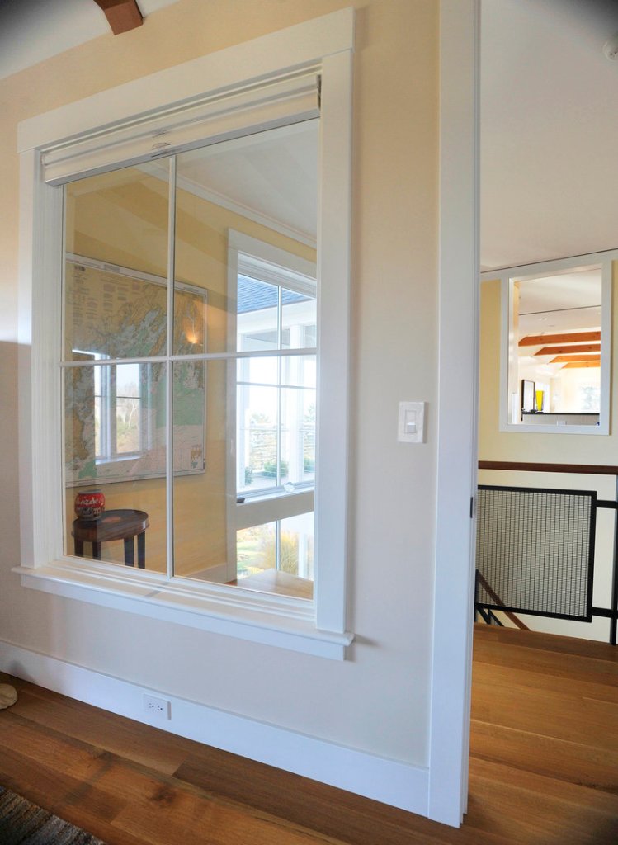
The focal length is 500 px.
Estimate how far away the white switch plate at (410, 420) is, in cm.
145.5
